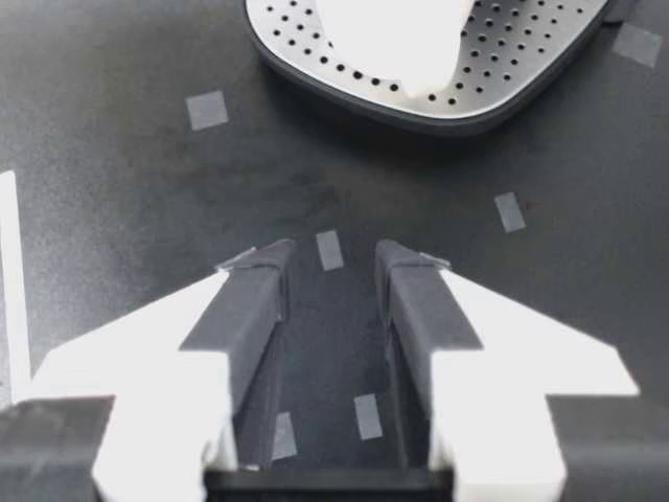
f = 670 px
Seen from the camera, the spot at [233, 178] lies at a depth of 13 inches.
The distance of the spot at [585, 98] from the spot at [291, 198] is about 6 inches.
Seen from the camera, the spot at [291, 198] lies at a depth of 13 inches.
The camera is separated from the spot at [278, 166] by 13 inches.
